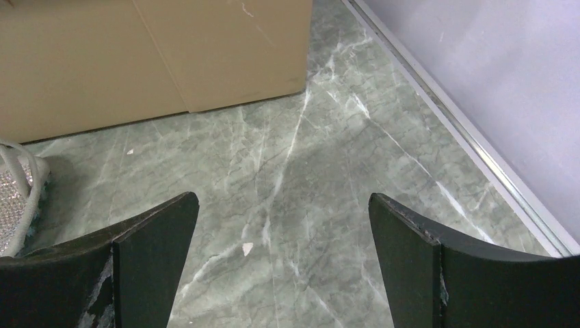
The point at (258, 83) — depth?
Looks like 25 cm.
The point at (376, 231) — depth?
Looks like 13 cm.
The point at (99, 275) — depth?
Looks like 7 cm.
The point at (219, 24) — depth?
Looks like 19 cm.
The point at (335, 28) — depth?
Looks like 33 cm.
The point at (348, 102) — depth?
Looks like 28 cm.
